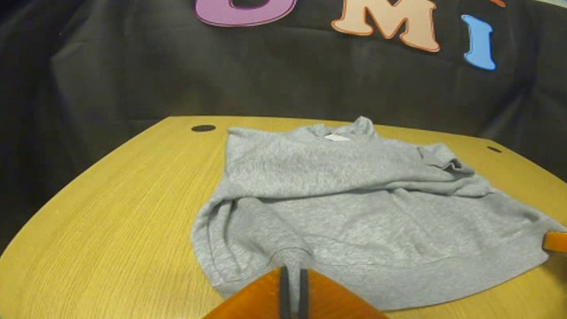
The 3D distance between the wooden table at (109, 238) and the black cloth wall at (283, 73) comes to 26 inches.
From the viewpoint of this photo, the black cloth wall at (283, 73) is 28 inches away.
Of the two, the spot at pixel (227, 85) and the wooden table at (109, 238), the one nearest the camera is the wooden table at (109, 238).
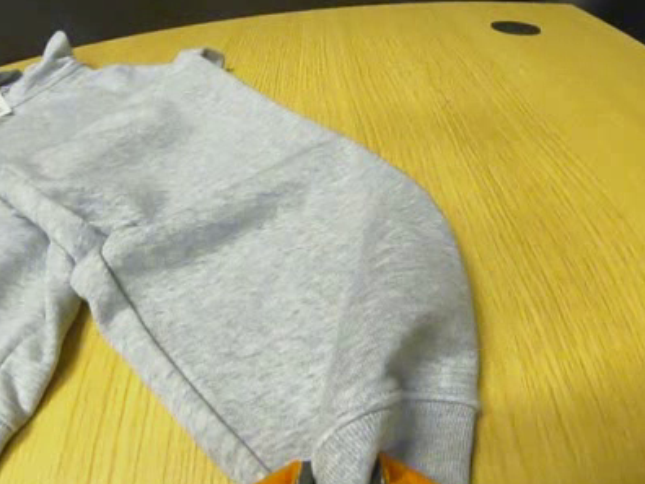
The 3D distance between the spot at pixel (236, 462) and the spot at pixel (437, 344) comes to 3 inches.
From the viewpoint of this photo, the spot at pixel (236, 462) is 6 inches away.
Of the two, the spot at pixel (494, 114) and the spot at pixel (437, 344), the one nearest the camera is the spot at pixel (437, 344).
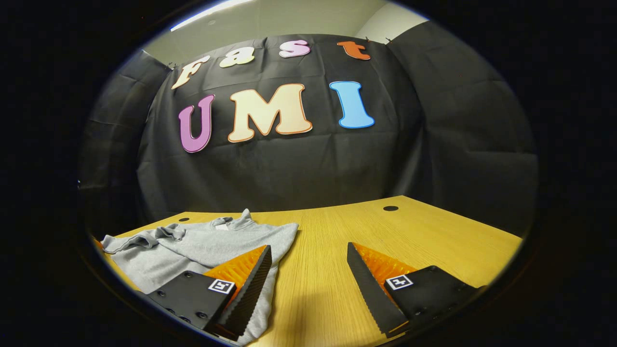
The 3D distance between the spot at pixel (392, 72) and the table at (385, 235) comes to 38 inches.
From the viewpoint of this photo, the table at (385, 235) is 12 inches away.
